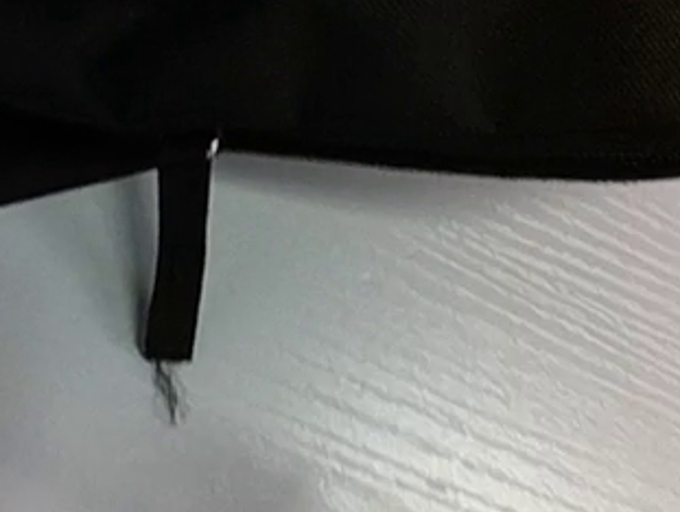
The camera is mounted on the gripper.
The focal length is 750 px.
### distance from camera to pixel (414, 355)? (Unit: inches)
7

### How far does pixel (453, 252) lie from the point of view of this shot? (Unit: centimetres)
17

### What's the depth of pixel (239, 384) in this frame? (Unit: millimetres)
156

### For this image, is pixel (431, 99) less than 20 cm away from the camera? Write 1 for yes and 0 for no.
1

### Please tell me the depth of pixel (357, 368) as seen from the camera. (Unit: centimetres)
16

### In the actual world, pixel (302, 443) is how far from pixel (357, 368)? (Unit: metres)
0.02

